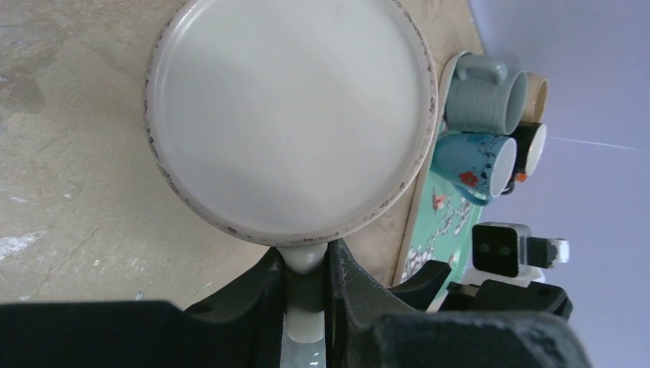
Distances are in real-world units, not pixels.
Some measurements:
From point (293, 85) to point (529, 153) it is 503 mm.
From point (499, 290) to point (153, 323) it is 260 mm.
From point (45, 81) to point (144, 149) it is 60 mm.
Point (144, 149) lies at roughly 215 mm from the camera.
